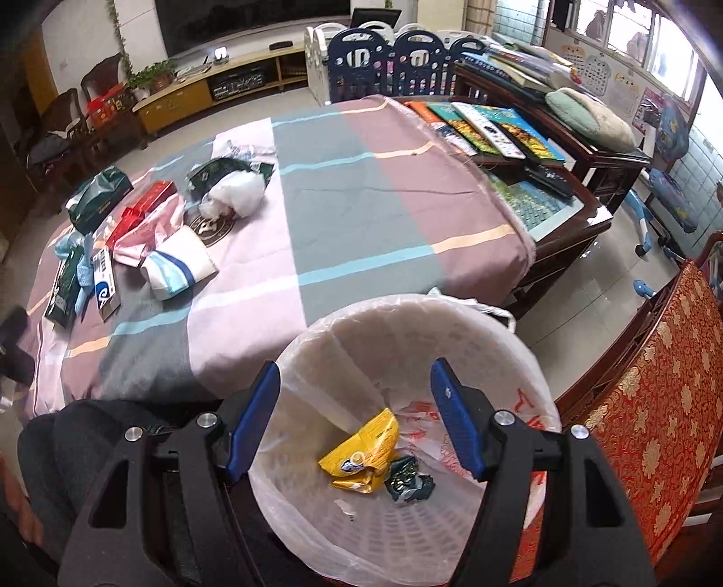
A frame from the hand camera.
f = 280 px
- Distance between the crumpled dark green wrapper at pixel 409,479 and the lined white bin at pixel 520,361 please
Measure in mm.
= 223
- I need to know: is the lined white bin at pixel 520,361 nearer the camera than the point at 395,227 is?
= Yes
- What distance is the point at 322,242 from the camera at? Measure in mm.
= 317
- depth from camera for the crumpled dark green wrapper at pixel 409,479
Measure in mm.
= 313
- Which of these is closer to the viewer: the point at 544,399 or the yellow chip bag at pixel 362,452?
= point at 544,399
